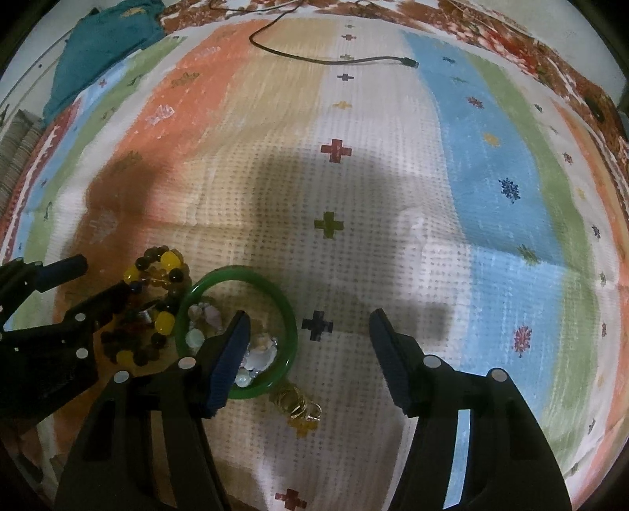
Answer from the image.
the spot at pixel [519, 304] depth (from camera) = 11 centimetres
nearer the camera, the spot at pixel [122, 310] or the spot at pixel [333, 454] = The spot at pixel [333, 454]
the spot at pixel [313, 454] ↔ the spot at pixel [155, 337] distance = 11 centimetres
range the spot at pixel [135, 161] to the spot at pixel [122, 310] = 13 centimetres
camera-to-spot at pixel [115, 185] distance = 15 centimetres
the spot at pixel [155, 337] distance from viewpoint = 11 centimetres
